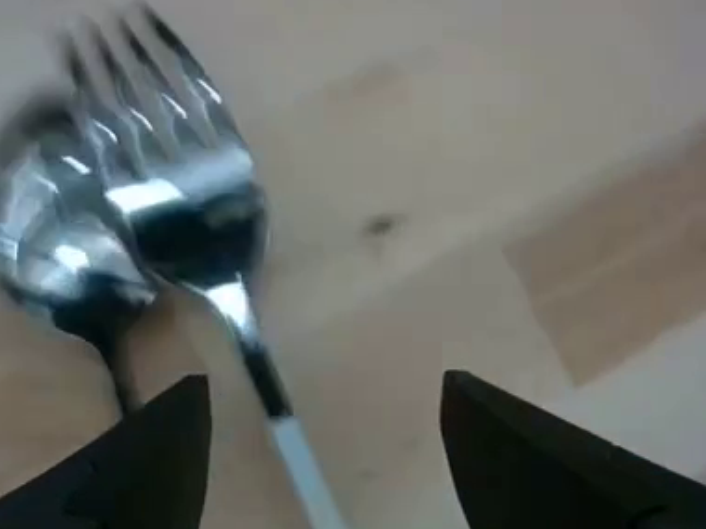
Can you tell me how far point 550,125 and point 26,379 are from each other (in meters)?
0.137

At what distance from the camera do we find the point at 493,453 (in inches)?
3.41

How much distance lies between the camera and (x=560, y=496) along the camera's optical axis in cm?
7.2

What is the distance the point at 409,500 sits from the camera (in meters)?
0.140

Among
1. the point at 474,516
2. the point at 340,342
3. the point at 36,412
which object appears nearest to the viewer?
the point at 474,516

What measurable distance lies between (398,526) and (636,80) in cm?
12.7

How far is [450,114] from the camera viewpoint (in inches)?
5.96

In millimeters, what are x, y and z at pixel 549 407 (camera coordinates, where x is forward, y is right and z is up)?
(152, 47, -35)

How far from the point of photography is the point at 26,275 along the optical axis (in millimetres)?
113

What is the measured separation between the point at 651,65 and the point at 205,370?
0.138 metres

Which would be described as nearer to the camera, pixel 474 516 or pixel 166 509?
pixel 166 509

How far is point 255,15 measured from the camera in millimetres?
140

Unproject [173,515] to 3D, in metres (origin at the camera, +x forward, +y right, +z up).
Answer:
(0.074, -0.023, -0.033)

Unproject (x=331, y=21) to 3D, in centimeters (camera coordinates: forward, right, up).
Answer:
(14.5, -0.6, 5.7)

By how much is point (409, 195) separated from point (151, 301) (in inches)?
2.55

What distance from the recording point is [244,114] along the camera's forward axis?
0.448 ft

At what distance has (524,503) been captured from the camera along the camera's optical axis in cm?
7.9

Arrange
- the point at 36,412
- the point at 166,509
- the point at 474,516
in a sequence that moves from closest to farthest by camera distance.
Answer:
the point at 166,509
the point at 474,516
the point at 36,412

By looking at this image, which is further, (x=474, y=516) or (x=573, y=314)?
(x=573, y=314)

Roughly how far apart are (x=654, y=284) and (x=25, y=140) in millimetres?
155

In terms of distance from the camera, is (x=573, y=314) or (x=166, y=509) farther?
(x=573, y=314)

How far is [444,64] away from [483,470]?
100 mm

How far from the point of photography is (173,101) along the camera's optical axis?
12.4 cm
